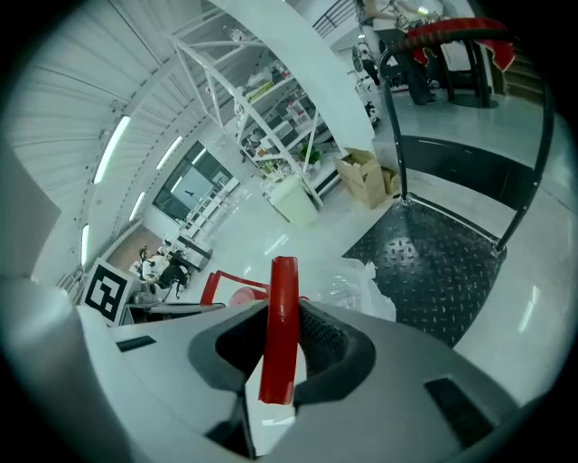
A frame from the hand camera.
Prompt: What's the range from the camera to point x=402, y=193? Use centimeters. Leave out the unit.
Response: 53

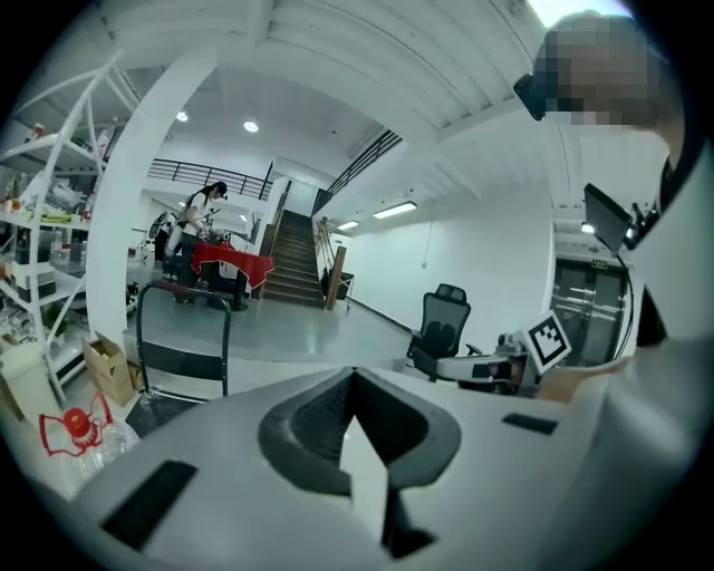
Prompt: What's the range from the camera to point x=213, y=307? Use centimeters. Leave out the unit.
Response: 173

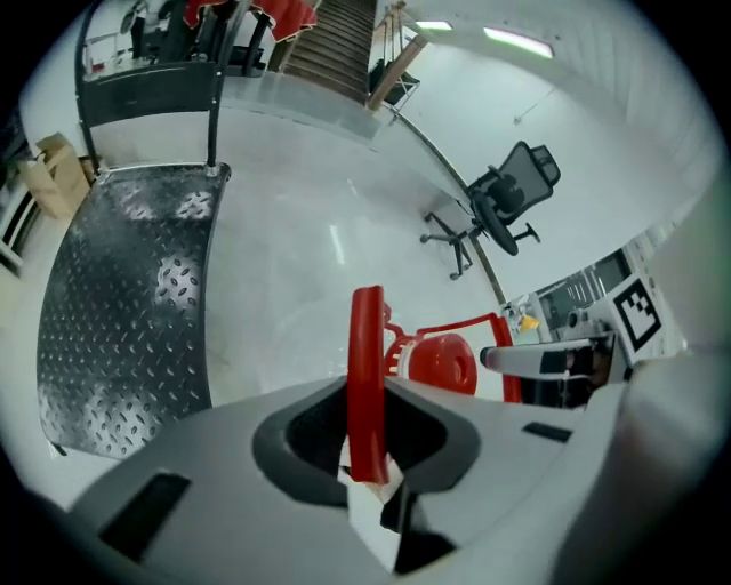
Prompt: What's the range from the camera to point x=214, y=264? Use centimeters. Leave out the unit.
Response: 49

